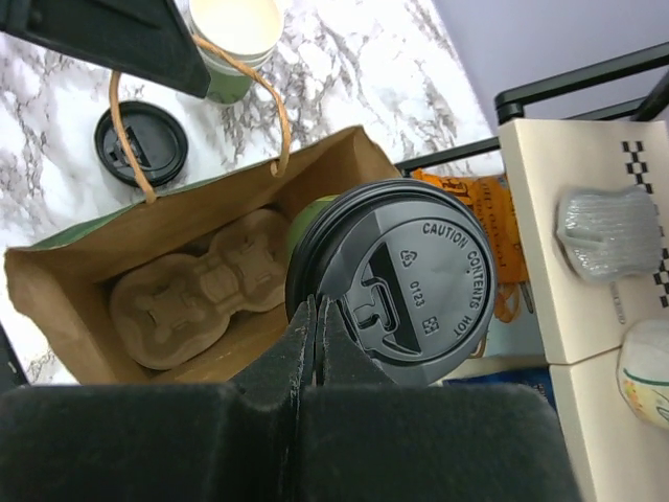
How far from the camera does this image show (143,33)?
0.176 meters

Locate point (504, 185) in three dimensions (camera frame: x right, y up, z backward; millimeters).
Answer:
(245, 99, -600)

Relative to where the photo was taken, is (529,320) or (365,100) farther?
(365,100)

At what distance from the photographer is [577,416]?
35.6 cm

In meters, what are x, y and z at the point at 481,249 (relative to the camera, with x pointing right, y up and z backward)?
(0.057, 0.001, -0.163)

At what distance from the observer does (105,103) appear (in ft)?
1.522

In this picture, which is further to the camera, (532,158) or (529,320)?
(529,320)

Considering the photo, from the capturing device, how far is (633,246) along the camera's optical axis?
0.396 m

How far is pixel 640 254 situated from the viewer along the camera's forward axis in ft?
1.310

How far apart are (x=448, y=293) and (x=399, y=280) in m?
0.021

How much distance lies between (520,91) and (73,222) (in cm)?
47.3

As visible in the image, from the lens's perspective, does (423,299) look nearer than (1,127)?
Yes

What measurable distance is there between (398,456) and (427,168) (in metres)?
0.614

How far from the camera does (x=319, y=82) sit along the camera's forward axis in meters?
0.574

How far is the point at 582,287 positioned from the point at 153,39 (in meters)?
0.393

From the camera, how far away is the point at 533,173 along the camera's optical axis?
37.8 cm

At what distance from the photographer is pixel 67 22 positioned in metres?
0.158
